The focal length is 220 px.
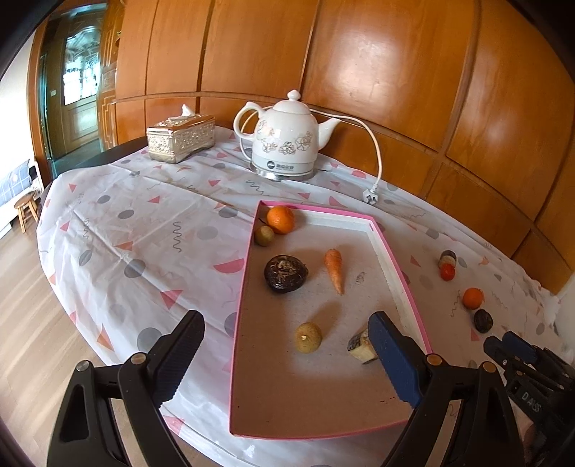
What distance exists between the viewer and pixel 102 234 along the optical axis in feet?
0.832

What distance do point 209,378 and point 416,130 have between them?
592 mm

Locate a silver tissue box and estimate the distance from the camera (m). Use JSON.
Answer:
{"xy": [180, 138], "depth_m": 0.443}

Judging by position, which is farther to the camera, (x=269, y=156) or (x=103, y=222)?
(x=269, y=156)

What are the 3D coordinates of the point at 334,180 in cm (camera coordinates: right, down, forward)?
(11.6, -16.7, 49.9)

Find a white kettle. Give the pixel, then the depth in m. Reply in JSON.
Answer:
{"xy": [284, 144], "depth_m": 0.403}

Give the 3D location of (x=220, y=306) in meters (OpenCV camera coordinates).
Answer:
(-0.066, 0.057, 0.214)

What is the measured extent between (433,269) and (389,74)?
0.440 m

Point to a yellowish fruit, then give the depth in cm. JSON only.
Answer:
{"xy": [308, 337], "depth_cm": 17.9}

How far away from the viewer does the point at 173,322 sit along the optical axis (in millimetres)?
189

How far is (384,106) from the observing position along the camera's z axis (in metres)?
0.402

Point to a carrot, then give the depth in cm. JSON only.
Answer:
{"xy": [334, 271], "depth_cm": 25.7}

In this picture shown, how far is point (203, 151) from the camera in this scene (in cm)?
52.7

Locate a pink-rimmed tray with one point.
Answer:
[403,273]

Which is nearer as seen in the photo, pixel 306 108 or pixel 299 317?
pixel 299 317

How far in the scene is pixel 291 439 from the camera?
0.357ft

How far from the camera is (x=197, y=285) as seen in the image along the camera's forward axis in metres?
0.228

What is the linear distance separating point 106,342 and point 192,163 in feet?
1.401

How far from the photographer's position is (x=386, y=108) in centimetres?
40.1

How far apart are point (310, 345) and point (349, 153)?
1.608 ft

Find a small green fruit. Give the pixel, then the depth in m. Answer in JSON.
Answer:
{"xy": [265, 236], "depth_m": 0.277}

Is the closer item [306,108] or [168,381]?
[168,381]

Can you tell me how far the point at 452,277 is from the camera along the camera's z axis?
0.301 meters
